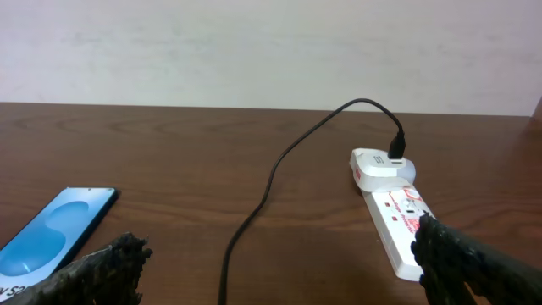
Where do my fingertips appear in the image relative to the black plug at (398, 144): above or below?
The fingertips appear below the black plug at (398, 144) in the image.
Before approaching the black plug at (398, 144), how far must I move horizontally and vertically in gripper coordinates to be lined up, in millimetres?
You'd move 158 millimetres to the right and 61 millimetres down.
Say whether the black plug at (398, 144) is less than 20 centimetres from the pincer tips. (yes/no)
No.
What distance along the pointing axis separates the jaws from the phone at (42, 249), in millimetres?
Around 138 millimetres to go.
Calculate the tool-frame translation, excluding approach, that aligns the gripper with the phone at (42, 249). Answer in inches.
The sideways and vertical offset from the gripper's axis to the phone at (42, 249) is 9.1 inches to the left and 5.3 inches down.
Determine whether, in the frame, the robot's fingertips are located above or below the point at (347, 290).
In the frame, the robot's fingertips are above the point at (347, 290).
